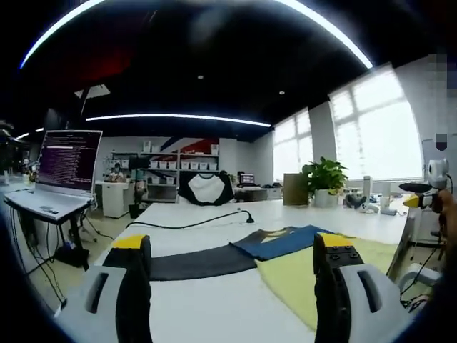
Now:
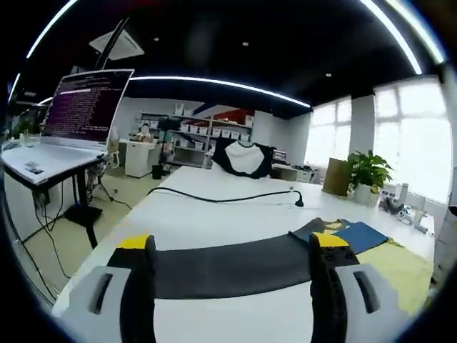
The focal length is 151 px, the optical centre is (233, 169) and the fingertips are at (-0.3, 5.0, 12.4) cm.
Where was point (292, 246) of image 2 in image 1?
[230, 251]
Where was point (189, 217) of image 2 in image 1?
[157, 239]
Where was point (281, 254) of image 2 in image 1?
[219, 257]
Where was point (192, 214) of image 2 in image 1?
[161, 239]
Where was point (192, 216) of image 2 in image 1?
[159, 238]
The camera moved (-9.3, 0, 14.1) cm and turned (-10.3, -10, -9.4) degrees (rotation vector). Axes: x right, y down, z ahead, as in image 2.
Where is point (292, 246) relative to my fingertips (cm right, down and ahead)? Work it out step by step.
In image 1: (230, 251)
Lens distortion: too large to triangulate
Depth by eye ≈ 26.2 cm
Right of the camera ≈ 12.0 cm
Down from the camera ≈ 15.6 cm
From the fingertips = (right, down, depth) − fingertips = (12.0, 15.6, 26.2) − (-0.3, 5.0, 12.4) = (12.3, 10.6, 13.8) cm
If I closed now, would that point be between the fingertips? no
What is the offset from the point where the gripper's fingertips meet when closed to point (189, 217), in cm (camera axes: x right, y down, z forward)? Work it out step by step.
In image 1: (157, 239)
Lens distortion: too large to triangulate
Depth by eye ≈ 32.3 cm
Right of the camera ≈ -10.2 cm
Down from the camera ≈ 11.0 cm
From the fingertips = (right, down, depth) − fingertips = (-10.2, 11.0, 32.3) − (-0.3, 5.0, 12.4) = (-9.9, 6.0, 19.9) cm
If I closed now, would that point be between the fingertips? no
